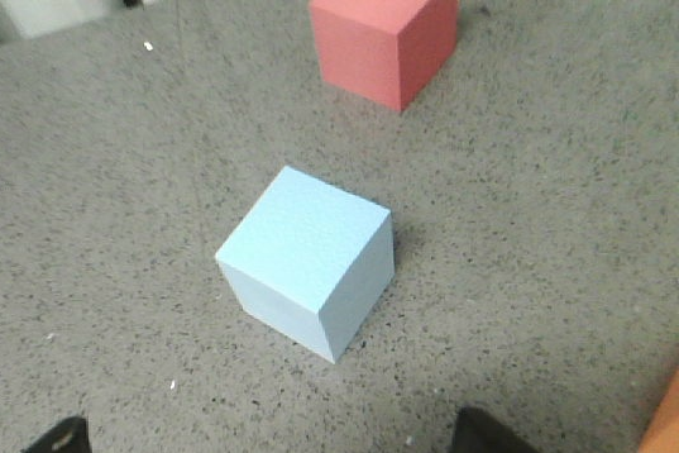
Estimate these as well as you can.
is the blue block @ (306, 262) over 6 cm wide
Yep.

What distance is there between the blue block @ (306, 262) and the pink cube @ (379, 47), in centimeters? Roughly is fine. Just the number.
15

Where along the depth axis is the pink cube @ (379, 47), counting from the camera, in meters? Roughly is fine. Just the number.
0.35

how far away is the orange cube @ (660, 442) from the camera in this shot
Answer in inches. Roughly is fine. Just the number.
10

